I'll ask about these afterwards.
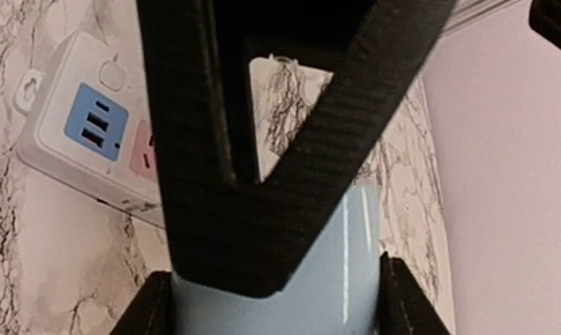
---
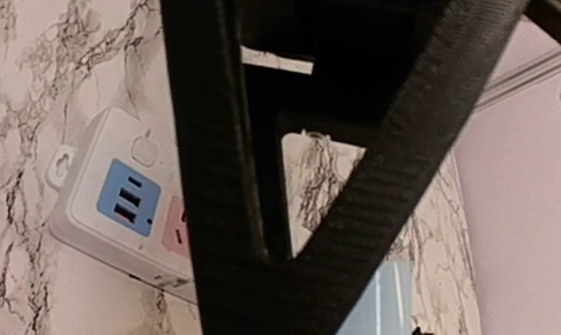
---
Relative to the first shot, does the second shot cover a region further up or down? up
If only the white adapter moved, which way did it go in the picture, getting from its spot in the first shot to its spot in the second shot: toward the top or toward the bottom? toward the bottom
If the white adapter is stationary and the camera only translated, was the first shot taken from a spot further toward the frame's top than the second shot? no
